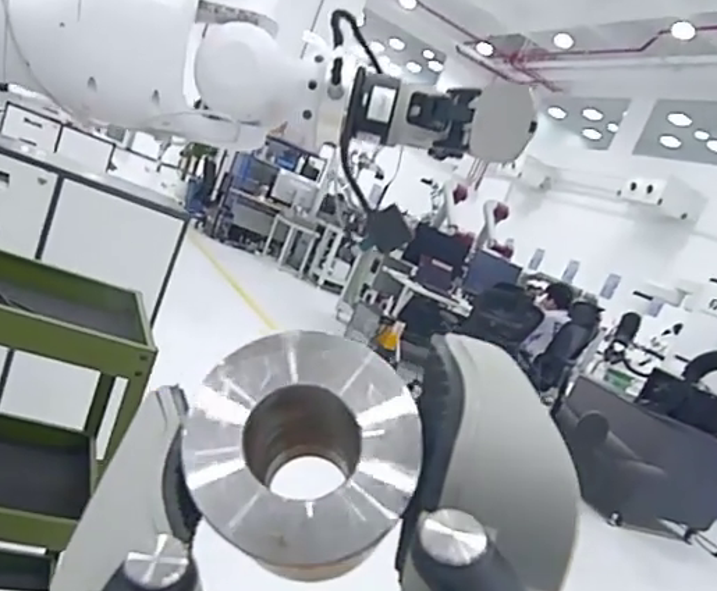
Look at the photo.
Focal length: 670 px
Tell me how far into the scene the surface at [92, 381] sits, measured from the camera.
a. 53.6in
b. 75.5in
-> b.
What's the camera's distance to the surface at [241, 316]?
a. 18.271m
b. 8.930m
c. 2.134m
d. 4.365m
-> d.
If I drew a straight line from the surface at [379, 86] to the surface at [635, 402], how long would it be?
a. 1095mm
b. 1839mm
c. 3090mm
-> c.
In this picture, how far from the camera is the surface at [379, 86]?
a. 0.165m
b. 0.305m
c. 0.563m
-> c.
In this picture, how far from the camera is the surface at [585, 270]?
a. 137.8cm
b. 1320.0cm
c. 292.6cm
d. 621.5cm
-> d.
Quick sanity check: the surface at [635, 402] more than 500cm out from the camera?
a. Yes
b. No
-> b.
